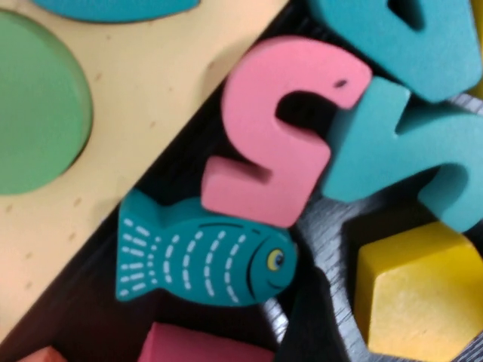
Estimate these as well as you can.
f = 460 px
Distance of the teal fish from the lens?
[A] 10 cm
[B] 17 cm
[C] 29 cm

[A]

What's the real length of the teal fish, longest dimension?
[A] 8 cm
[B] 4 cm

[B]

